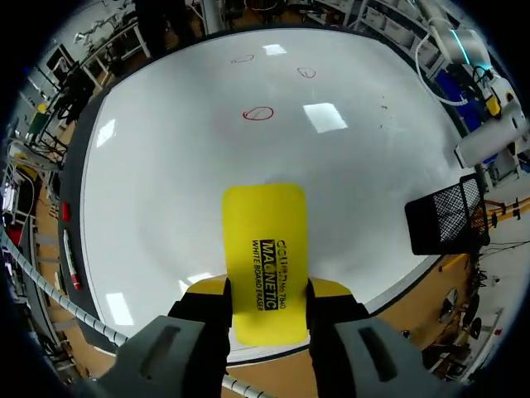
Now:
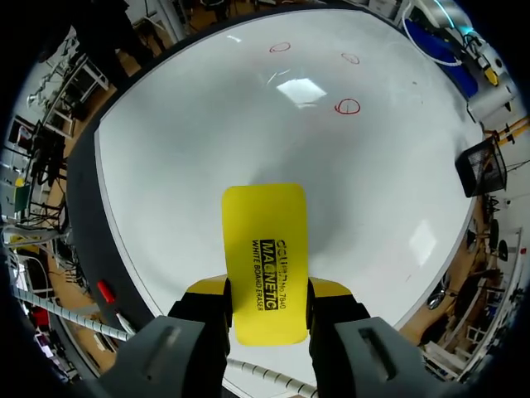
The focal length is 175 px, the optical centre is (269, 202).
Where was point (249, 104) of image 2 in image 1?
[183, 105]
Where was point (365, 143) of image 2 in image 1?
[253, 148]
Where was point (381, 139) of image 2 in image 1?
[276, 149]
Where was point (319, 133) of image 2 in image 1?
[213, 134]
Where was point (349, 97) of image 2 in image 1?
[268, 107]
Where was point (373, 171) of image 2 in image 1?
[246, 176]
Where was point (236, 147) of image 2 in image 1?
[158, 135]
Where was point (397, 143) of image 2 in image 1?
[300, 156]
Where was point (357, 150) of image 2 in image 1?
[239, 153]
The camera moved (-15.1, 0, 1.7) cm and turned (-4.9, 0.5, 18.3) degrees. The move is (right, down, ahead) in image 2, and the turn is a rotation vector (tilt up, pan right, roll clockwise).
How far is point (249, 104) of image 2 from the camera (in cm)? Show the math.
Match in image 1: (183, 105)
Lens distortion: too large to triangulate
Depth by eye ≈ 18.2 cm
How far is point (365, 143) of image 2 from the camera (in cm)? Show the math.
Match in image 1: (253, 148)
Lens distortion: too large to triangulate
Depth by eye ≈ 17.0 cm
